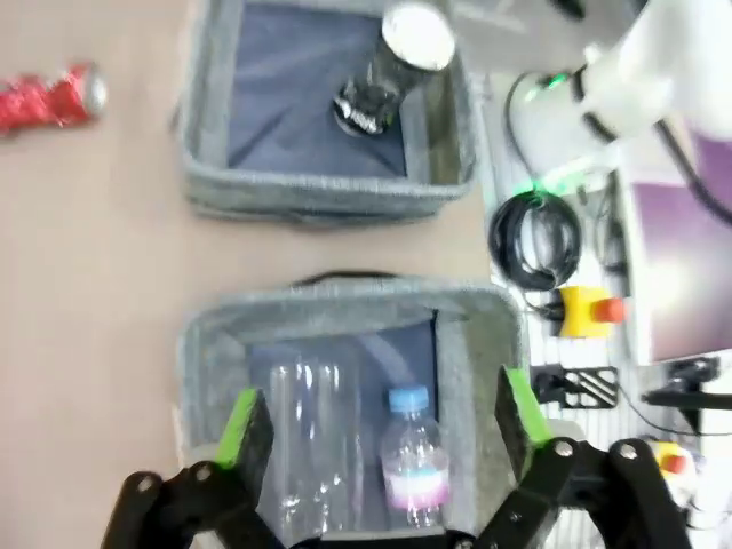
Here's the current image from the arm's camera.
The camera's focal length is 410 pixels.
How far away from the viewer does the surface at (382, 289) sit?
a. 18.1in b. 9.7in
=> b.
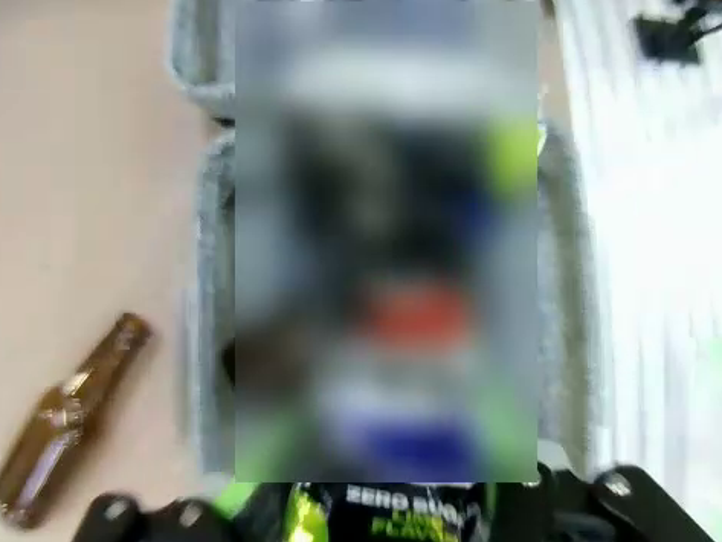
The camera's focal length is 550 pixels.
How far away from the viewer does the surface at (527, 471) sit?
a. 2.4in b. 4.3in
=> b.
